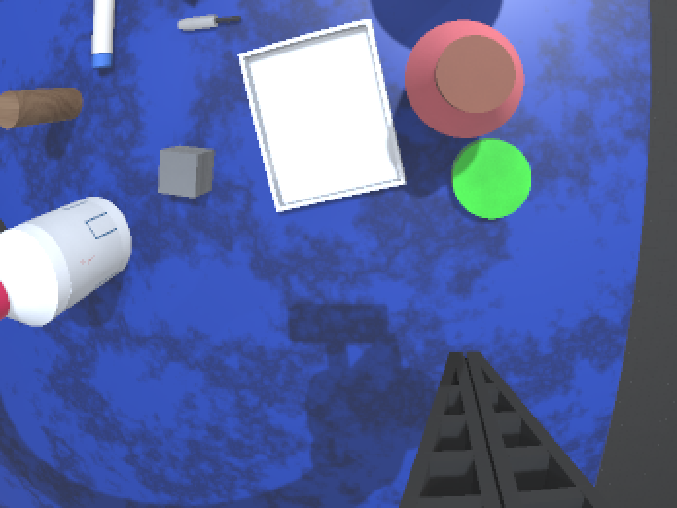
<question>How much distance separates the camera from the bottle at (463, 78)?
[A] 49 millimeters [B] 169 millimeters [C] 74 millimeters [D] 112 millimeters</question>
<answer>[B] 169 millimeters</answer>
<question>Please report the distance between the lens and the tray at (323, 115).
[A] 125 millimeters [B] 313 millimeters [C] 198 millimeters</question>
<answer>[B] 313 millimeters</answer>
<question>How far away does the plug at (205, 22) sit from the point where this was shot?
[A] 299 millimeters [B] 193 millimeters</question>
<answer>[A] 299 millimeters</answer>
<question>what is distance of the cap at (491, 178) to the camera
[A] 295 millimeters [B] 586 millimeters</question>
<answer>[A] 295 millimeters</answer>
